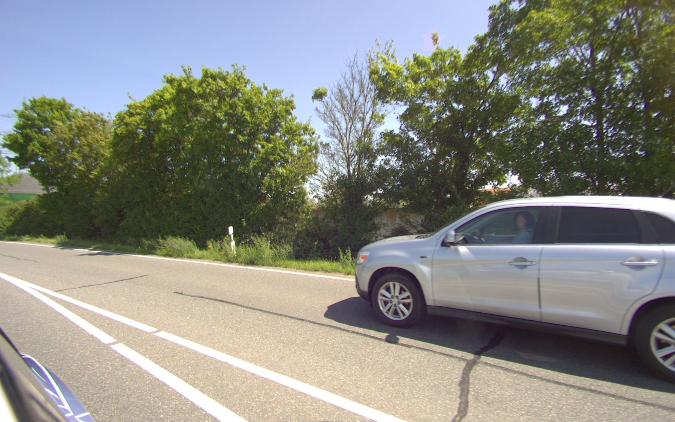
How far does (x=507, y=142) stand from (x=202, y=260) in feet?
29.7

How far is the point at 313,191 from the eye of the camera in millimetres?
11731

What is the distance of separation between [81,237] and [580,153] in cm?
2404

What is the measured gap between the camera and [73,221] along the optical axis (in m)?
21.2

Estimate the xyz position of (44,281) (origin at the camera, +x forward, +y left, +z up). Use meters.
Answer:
(7.97, 6.55, -1.59)

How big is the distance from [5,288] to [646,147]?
13188 millimetres

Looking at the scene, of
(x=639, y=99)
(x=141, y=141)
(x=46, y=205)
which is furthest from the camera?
(x=46, y=205)

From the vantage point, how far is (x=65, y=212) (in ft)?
72.9

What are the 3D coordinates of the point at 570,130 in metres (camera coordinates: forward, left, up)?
(7.40, -5.02, 1.63)

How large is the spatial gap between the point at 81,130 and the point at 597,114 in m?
23.6

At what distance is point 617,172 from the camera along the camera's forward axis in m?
6.92

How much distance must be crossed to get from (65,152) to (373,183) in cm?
1919

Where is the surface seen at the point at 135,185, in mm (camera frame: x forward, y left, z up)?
(17605, 9867, 1187)

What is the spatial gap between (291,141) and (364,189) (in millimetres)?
4505

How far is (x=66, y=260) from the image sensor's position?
12.2 meters

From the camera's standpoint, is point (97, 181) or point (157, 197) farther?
point (97, 181)

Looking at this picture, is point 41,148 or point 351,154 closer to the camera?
point 351,154

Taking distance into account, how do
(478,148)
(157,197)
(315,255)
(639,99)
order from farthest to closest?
(157,197)
(315,255)
(478,148)
(639,99)

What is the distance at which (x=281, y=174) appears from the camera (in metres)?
12.4

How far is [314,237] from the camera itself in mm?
11468

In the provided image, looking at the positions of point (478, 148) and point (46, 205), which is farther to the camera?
point (46, 205)

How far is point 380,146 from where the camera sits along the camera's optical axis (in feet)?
39.4

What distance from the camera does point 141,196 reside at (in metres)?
17.4
